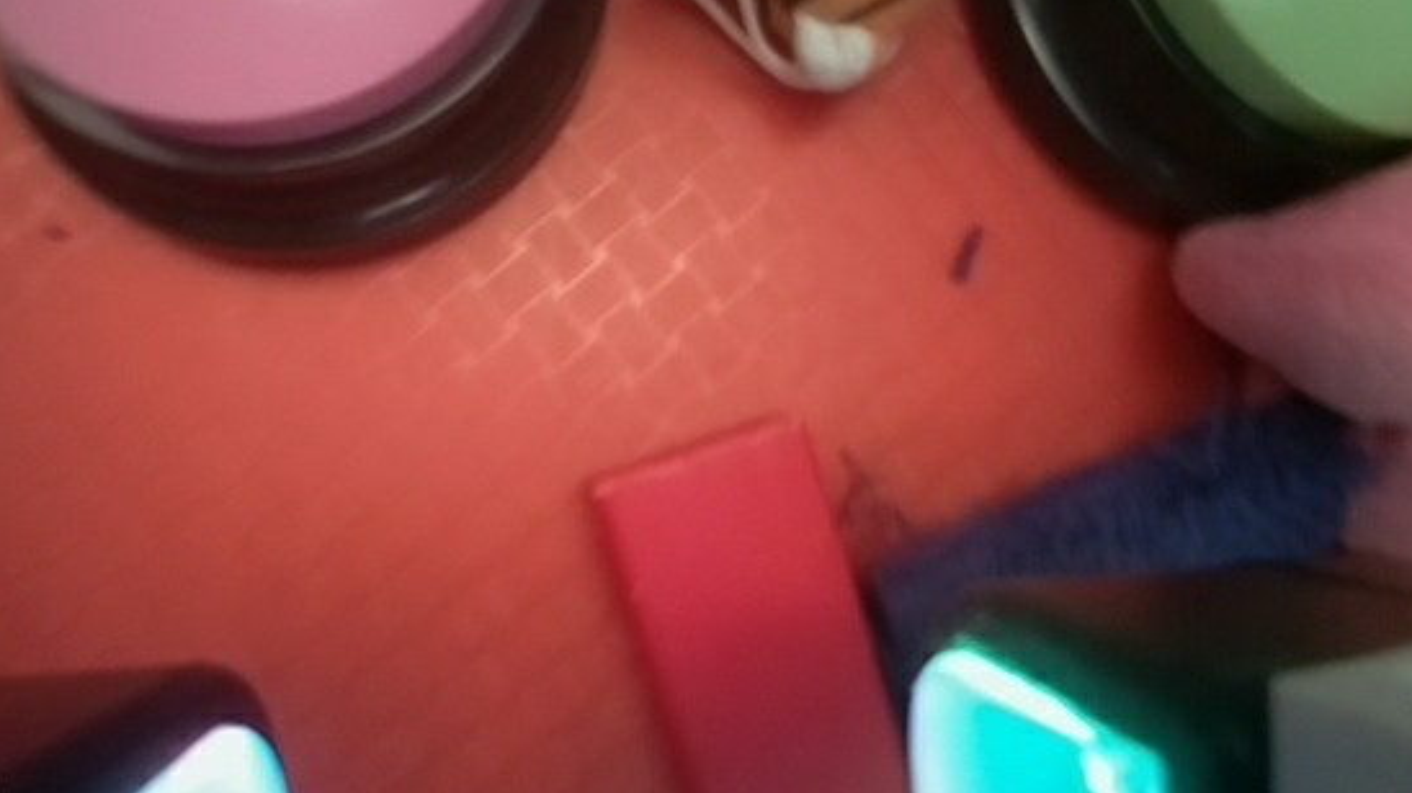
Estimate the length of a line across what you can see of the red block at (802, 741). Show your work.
Actual size ≈ 2.8 cm
Opposite edges: (688, 779), (891, 713)
Size in the image = √((891 - 688)² + (779 - 713)²) = 213 px
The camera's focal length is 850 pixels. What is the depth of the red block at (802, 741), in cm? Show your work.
Depth = focal length × actual size / size in the image = 850 × 2.8 / 213 = 11.2 cm
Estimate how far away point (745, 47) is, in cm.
12.3
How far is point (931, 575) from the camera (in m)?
0.113
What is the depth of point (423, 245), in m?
0.122
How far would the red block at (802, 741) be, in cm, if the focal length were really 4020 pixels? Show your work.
Depth = focal length × actual size / size in the image = 4020 × 2.8 / 213 = 52.8 cm
